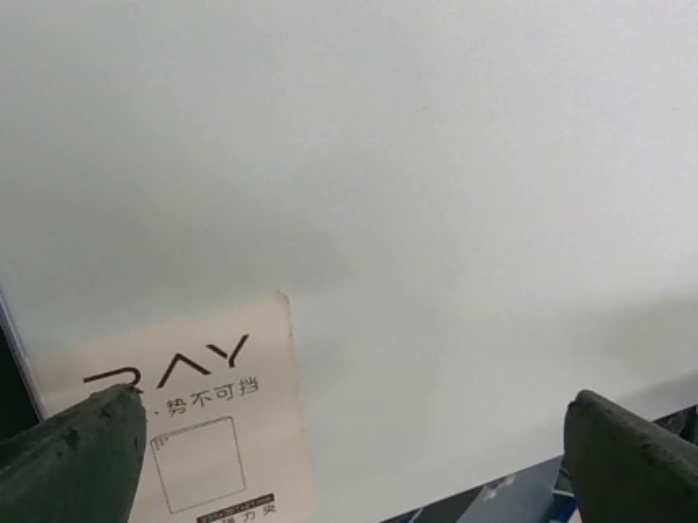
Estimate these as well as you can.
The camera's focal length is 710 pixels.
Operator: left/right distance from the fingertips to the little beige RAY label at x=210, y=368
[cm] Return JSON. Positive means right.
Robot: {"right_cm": -3.4}
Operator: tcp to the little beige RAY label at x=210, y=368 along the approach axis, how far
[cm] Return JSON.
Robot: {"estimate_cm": 1.4}
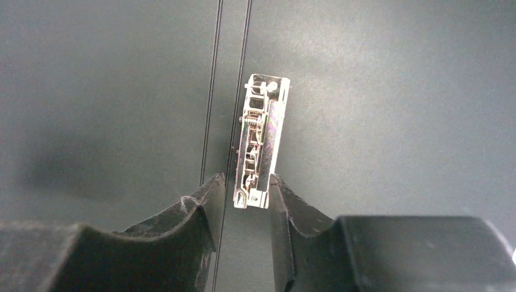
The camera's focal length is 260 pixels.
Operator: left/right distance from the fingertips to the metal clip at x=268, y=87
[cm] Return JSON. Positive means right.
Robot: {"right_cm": 1.5}
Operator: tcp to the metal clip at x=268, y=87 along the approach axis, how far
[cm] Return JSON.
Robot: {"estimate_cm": 7.0}
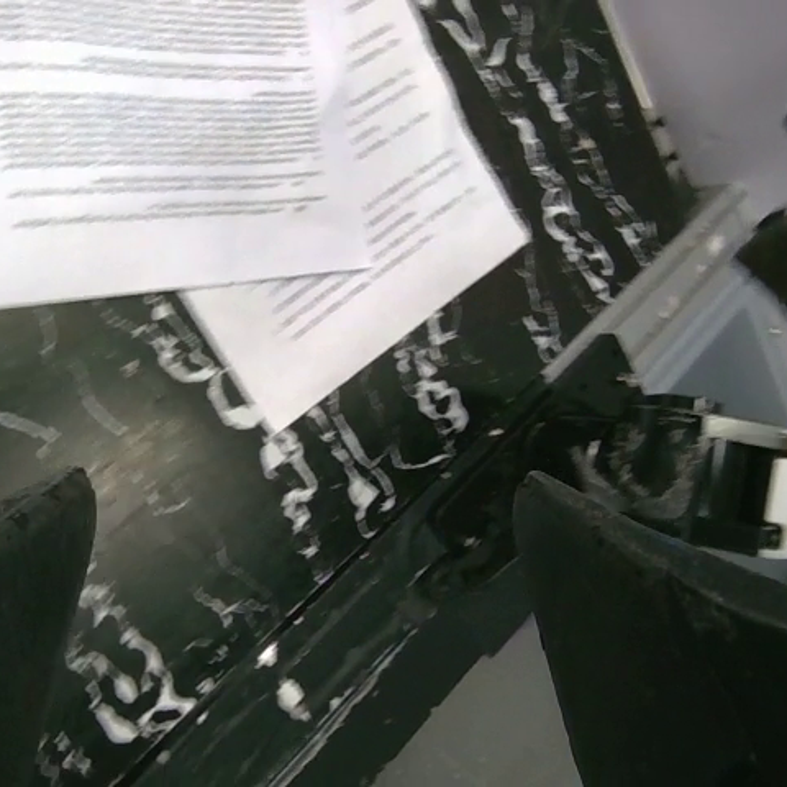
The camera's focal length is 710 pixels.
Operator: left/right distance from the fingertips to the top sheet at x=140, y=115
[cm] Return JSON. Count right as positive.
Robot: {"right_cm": -8.2}
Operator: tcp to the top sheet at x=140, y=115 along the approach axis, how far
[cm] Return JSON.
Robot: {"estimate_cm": 24.2}
